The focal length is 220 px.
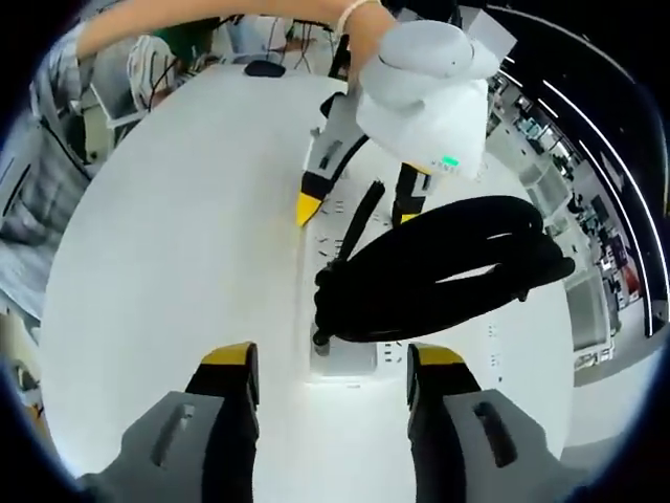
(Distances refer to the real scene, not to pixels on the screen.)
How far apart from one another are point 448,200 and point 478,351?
9.70 inches

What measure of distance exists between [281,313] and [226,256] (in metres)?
0.075

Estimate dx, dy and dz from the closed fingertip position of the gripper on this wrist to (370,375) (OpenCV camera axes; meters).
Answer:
(0.020, 0.050, 0.036)

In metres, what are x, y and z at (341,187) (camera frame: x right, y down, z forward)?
(0.009, -0.070, 0.237)

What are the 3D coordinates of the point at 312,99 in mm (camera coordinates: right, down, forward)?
(-42, -308, 374)

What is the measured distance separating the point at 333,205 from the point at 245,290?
0.119m

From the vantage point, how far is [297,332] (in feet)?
0.600

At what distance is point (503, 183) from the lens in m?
0.499

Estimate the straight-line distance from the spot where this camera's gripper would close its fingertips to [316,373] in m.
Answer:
0.054

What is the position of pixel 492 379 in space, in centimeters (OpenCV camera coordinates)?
(22.2, 18.1, 20.9)

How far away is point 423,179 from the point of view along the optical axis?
0.181 meters

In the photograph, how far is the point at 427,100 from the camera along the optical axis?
6.6 cm

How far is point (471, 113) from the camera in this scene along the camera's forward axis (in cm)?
6.6

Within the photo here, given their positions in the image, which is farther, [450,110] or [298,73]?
[298,73]

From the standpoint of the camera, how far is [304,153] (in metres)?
0.285

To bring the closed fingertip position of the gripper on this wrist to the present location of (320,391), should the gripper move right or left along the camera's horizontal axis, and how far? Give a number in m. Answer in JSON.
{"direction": "left", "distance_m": 0.022}

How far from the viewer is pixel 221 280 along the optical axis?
7.19 inches

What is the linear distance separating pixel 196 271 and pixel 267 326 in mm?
84

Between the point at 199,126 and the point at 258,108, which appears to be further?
the point at 258,108

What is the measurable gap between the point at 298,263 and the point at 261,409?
0.462ft

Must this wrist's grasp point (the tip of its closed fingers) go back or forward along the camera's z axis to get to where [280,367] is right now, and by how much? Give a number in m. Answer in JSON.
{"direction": "forward", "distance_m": 0.037}

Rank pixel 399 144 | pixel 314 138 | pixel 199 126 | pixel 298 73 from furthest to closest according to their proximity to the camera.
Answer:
pixel 298 73 → pixel 199 126 → pixel 314 138 → pixel 399 144

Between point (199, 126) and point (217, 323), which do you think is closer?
point (217, 323)

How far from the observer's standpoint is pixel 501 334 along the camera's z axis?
24.8 centimetres

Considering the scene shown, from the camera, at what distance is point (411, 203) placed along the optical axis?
206 mm

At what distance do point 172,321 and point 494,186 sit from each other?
695mm

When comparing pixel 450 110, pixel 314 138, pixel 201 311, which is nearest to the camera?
pixel 450 110
